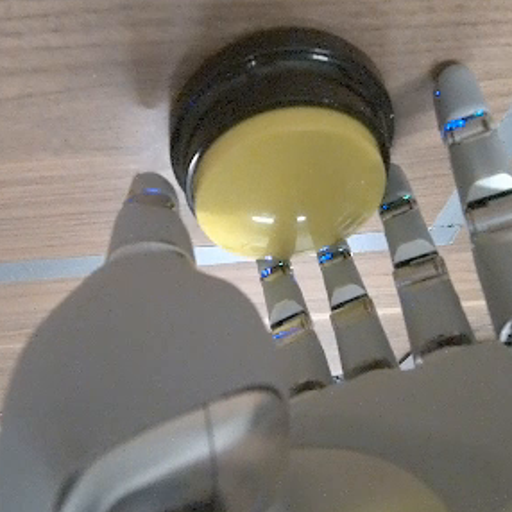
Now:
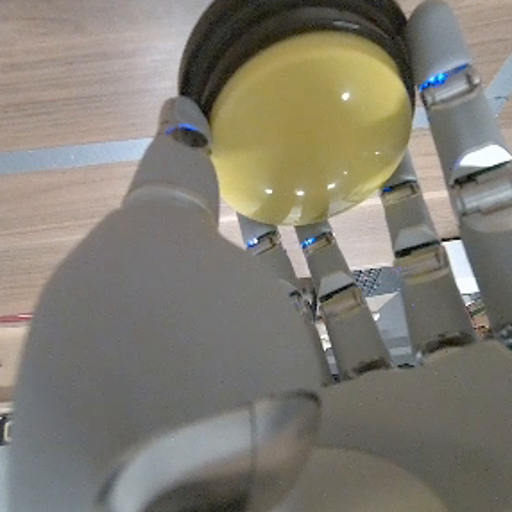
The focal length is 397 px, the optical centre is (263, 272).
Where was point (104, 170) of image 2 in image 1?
[24, 287]
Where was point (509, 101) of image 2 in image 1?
[463, 228]
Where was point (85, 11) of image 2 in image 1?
out of view
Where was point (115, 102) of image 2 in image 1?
[24, 226]
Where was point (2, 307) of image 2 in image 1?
out of view
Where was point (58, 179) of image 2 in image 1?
out of view
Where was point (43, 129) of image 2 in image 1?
out of view
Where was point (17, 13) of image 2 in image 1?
out of view
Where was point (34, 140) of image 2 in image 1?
out of view
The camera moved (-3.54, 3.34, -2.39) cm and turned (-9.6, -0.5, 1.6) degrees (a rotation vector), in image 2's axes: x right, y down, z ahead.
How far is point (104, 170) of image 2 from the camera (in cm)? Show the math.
Same point in image 1: (24, 287)
Lens distortion: small, but non-square pixels can throw off triangulation
Depth ≈ 25.6 cm
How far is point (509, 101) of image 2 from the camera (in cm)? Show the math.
Same point in image 1: (463, 228)
Lens distortion: small, but non-square pixels can throw off triangulation
Depth ≈ 24.8 cm
